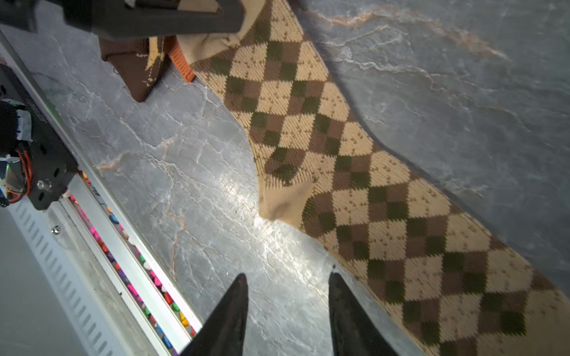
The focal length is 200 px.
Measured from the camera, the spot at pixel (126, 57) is 20.0 centimetres away.
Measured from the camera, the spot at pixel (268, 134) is 15.4 centimetres away.
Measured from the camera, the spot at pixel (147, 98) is 20.3 centimetres away.
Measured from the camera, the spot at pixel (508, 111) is 12.8 centimetres away.
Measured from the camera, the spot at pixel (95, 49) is 22.4 centimetres away.
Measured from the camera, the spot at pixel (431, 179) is 13.8 centimetres away.
